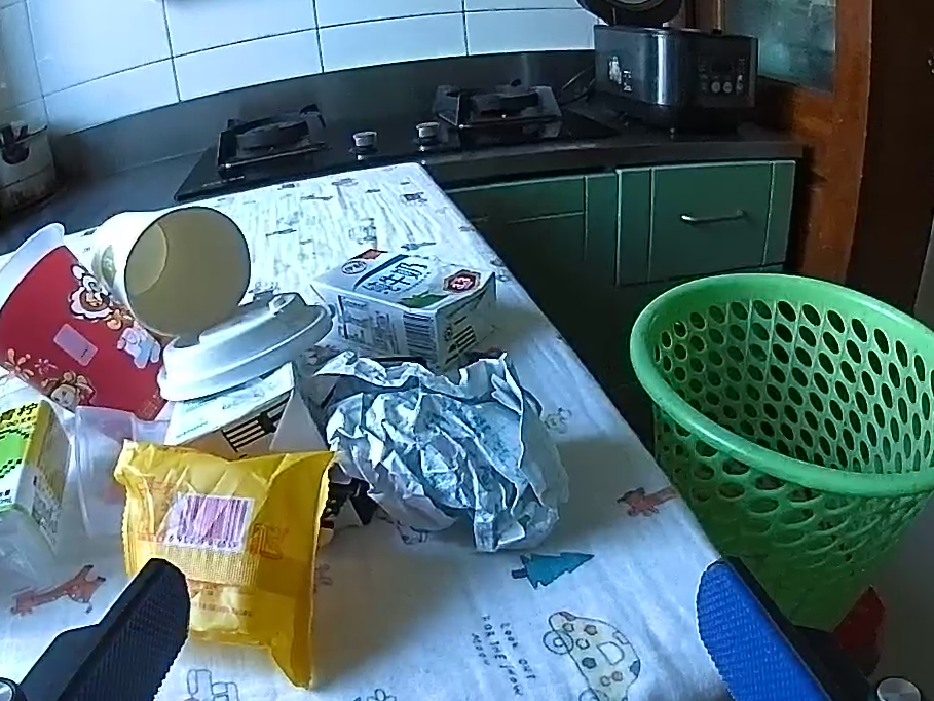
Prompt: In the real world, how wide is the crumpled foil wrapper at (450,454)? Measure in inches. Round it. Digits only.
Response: 3

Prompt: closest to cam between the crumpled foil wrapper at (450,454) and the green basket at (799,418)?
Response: crumpled foil wrapper

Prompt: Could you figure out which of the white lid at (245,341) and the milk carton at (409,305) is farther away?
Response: milk carton

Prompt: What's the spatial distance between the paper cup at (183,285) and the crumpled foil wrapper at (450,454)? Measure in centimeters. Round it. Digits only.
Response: 17

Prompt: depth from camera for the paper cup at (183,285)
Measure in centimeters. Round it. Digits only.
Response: 30

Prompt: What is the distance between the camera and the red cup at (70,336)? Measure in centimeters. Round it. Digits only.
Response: 28

